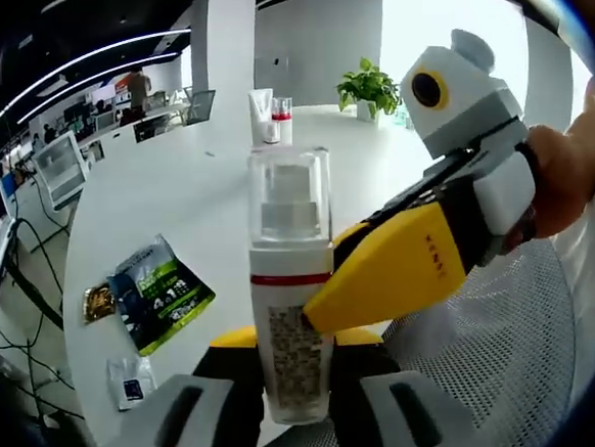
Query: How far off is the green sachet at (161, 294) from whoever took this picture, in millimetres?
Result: 213 millimetres
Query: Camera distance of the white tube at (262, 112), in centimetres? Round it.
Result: 37 centimetres
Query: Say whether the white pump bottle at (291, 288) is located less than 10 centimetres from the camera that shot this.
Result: Yes
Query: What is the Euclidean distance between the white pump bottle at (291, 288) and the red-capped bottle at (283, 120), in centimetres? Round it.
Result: 42 centimetres
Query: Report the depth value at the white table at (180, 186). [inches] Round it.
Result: 17 inches
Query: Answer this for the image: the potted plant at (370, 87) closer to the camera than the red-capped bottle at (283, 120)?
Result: No
